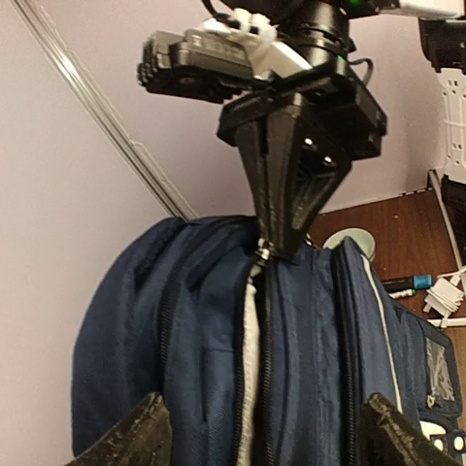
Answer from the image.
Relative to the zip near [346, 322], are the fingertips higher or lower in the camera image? In the camera image, the fingertips appear lower than the zip near [346, 322].
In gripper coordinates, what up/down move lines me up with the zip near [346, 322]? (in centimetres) For the arm to point straight at the zip near [346, 322], its up/down shift in the gripper frame is 2.3 cm down.
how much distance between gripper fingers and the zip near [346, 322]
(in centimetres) The gap between the jaw tips and the zip near [346, 322] is about 9.1 cm.
